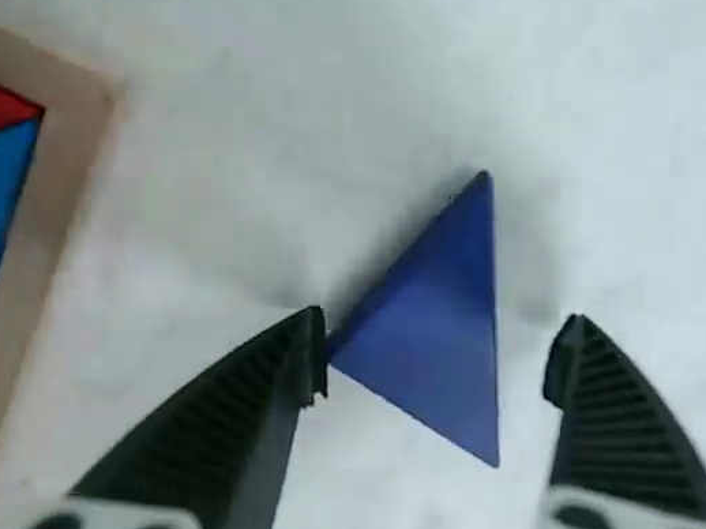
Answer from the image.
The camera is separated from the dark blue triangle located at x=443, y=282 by 0.108 m.
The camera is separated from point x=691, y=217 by 0.111 m.
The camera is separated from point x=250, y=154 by 0.110 m.
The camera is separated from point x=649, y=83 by 0.101 m.
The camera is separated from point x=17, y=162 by 0.104 m.
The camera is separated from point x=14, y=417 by 0.144 m.
